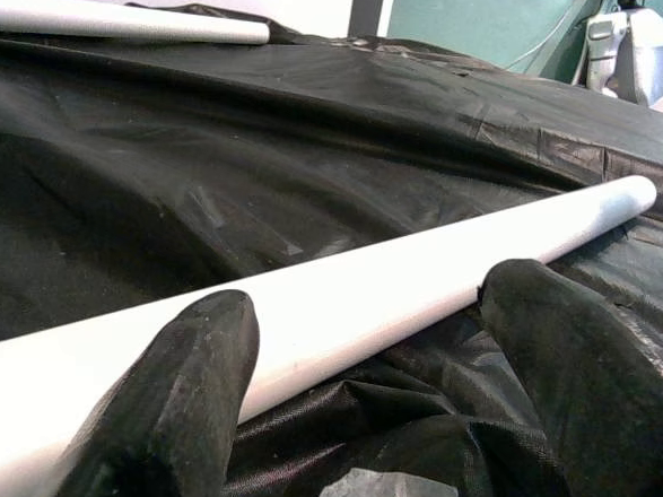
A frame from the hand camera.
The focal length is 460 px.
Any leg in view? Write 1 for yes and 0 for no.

1

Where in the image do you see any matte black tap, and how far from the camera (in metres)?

I can't find the matte black tap in this picture.

